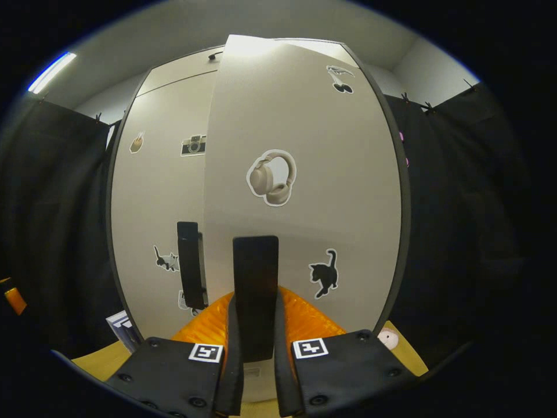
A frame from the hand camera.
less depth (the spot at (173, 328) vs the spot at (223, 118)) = The spot at (223, 118).
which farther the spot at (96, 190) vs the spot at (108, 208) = The spot at (96, 190).
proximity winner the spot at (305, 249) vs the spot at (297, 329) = The spot at (297, 329).
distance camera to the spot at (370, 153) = 217 millimetres.
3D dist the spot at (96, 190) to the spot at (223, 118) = 1070 millimetres.
